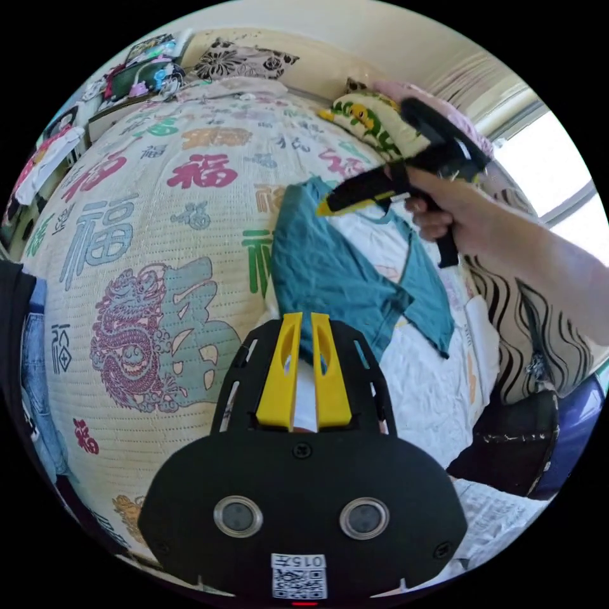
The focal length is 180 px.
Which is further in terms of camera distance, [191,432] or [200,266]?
[200,266]

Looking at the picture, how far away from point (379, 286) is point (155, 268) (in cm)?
30.7

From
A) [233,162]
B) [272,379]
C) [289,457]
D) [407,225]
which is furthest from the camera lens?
[407,225]

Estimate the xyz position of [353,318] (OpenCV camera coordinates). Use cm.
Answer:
(6.2, 1.0, 23.1)

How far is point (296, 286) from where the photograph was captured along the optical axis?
0.705 ft

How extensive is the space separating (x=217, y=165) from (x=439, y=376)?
58.4cm

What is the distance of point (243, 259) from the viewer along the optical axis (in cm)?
20.4

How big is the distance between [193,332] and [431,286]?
1.487 feet

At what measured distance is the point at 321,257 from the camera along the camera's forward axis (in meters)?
0.239

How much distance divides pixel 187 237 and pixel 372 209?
1.187 feet

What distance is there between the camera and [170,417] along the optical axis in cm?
12.7

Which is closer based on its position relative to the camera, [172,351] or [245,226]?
[172,351]

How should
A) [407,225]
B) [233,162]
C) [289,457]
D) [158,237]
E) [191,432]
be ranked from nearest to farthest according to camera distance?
[289,457] → [191,432] → [158,237] → [233,162] → [407,225]

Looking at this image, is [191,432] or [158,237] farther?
[158,237]

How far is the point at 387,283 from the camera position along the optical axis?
27.3cm

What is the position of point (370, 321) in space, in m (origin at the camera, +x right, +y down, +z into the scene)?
(0.091, 0.014, 0.241)

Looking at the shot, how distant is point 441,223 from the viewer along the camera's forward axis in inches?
5.51

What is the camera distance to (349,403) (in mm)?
65

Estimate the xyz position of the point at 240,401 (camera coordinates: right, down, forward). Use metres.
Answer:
(-0.027, 0.038, 0.065)

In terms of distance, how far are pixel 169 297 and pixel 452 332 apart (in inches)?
20.56

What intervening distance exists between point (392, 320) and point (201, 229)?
0.300 metres

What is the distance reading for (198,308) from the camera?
0.554 feet

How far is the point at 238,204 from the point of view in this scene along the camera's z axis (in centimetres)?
22.6
